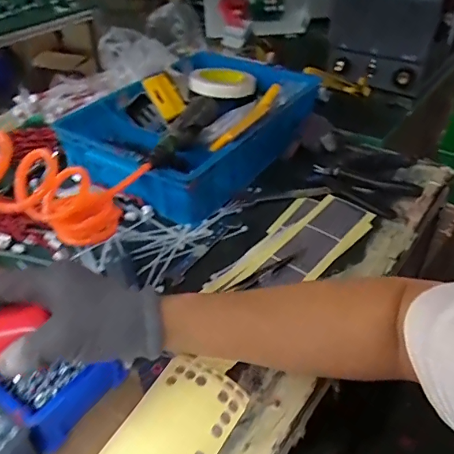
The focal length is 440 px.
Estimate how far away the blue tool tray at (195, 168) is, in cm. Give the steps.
Endpoints: (96, 184), (317, 77)
Actual span ≈ 40.2 cm
Span in the image = sqrt((317 - 96)^2 + (184 - 77)^2) = 246 px
Distance = focal length * actual span / span in the image = 440 * 40.2 / 246 = 71.9 cm
